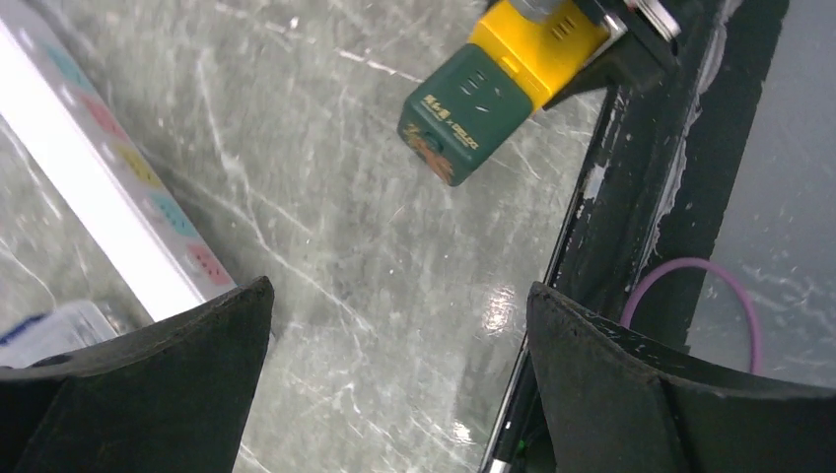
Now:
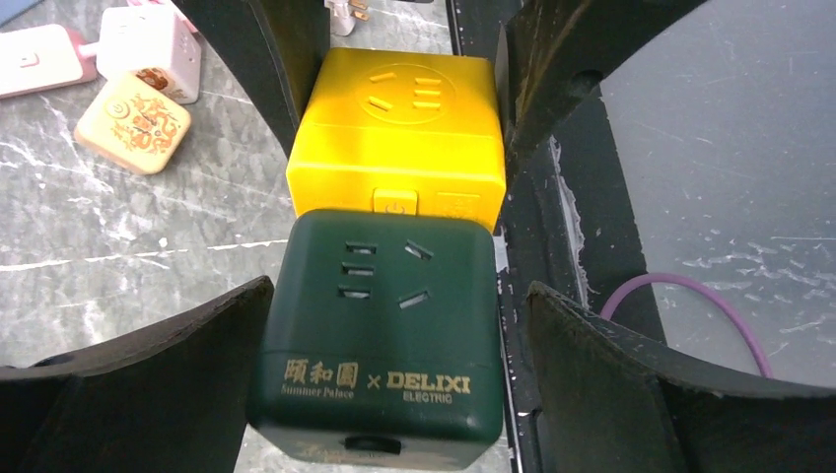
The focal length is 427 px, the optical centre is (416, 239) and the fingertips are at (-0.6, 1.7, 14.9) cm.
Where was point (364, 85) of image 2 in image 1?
out of view
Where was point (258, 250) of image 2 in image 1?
[381, 75]
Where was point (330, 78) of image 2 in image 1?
out of view
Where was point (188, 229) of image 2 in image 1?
[323, 21]
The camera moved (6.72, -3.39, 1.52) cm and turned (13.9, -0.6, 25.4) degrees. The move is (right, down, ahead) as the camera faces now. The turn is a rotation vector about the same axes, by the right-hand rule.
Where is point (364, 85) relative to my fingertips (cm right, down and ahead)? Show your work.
In image 1: out of view, so can't triangulate
Estimated depth ≈ 12.9 cm
Right of the camera = (x − centre x) × depth / focal length = (364 − 416) × 12.9 / 427 = -1.6 cm
Down from the camera = (y − centre y) × depth / focal length = (85 − 239) × 12.9 / 427 = -4.7 cm
From the fingertips = (right, down, depth) − fingertips = (-1.6, -4.7, 12.9) − (-0.6, 1.7, 14.9) = (-1.0, -6.4, -2.0) cm
Between the fingers? no
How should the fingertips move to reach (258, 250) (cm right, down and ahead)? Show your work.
In image 1: (381, 75)
Lens distortion: small
With the camera's turn undone = (381, 75) rotated by (-13.9, 0.6, -25.4) degrees = (346, 210)
Shift in x = 346 − 258 = 88 px
Pixels from centre = 346 − 416 = -70 px
Depth = (focal length × move right − pixels from centre × move ahead) / shift = (427 × 6.72 − (-70) × 1.52) / 88 = (2869.44 − (-106.4)) / 88 = 2975.84 / 88 = 33.8 cm
Right of the camera = (x − centre x) × depth / focal length = (258 − 416) × 33.8 / 427 = -12.5 cm
Down from the camera = (y − centre y) × depth / focal length = (250 − 239) × 33.8 / 427 = 0.9 cm
From the fingertips = (right, down, depth) − fingertips = (-12.5, 0.9, 33.8) − (-0.6, 1.7, 14.9) = (-11.9, -0.8, 18.9) cm
Between the fingers? no
